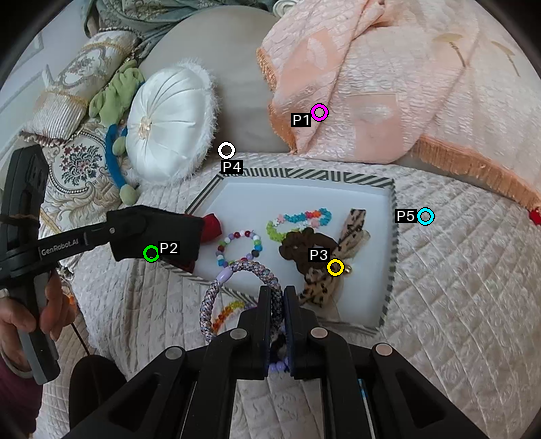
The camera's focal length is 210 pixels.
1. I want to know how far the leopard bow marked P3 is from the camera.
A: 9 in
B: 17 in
A
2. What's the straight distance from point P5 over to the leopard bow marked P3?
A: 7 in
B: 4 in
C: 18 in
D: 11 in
A
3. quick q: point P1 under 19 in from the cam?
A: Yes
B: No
A
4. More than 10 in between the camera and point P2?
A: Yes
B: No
B
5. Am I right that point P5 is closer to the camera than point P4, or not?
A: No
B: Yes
B
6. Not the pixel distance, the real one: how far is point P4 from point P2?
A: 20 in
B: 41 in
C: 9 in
A
